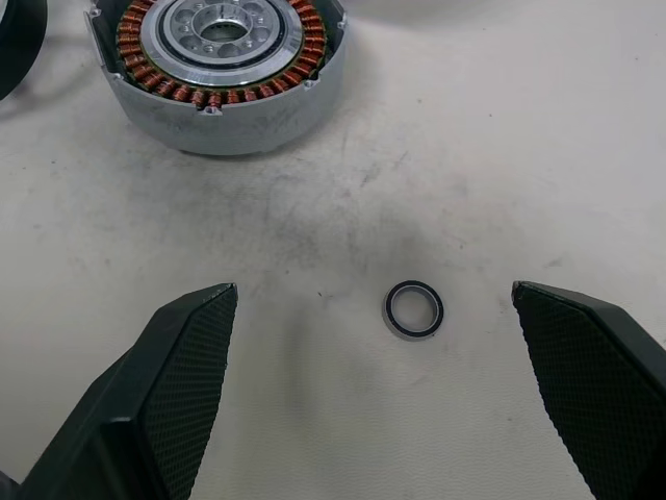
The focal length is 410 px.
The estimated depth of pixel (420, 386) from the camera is 128 millimeters.
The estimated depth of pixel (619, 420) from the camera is 65 millimeters.
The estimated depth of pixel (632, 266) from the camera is 151 millimeters.
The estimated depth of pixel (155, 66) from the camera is 143 millimeters.
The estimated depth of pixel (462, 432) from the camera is 123 millimeters.
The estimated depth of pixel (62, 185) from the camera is 145 millimeters.
